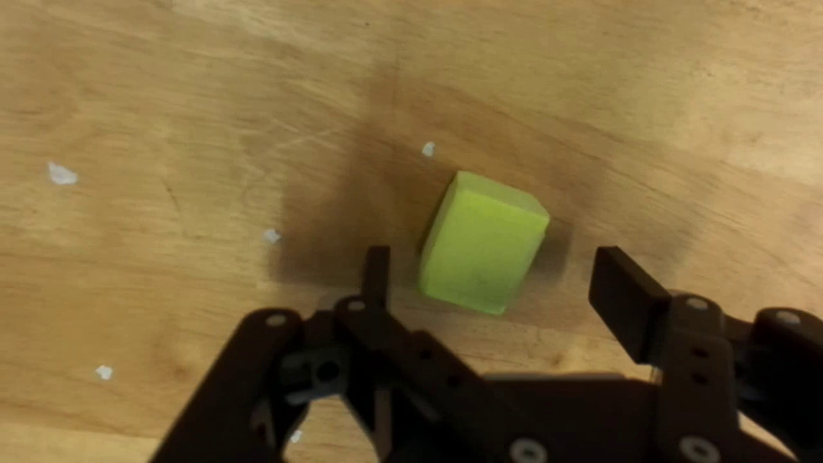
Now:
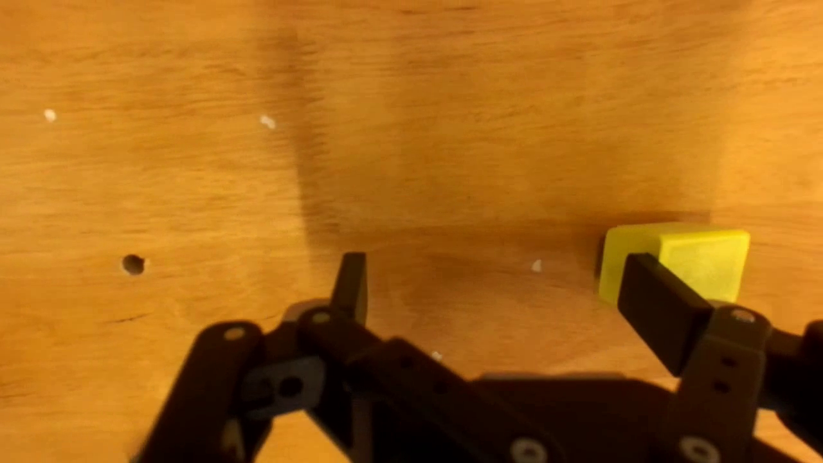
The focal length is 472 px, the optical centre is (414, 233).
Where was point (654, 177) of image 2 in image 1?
[588, 75]
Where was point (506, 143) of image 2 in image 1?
out of view
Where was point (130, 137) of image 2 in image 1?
out of view
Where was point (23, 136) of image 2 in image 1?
out of view
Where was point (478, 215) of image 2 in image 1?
[373, 51]
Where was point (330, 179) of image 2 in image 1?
out of view
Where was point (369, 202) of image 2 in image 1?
out of view
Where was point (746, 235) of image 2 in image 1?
moved
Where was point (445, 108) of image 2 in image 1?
out of view
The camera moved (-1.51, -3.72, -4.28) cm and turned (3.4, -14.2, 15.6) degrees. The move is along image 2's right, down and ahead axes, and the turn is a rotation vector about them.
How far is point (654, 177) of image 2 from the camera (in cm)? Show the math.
Match in image 1: (588, 75)
Lens distortion: small
Corrected for the turn = (588, 75) rotated by (-3.4, 14.2, -15.6) degrees = (677, 27)
Disparity in y = 27 − 177 = -150 px
Pixels from centre = 27 − 233 = -206 px
Depth = (focal length × move down − pixels from centre × move ahead) / disparity = (472 × (-3.72) − (-206) × (-4.28)) / (-150) = (-1755.84 − 881.68) / (-150) = -2637.52 / (-150) = 17.6 cm
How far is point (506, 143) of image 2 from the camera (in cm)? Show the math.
Match in image 1: out of view, so can't triangulate
Estimated depth ≈ 17.4 cm
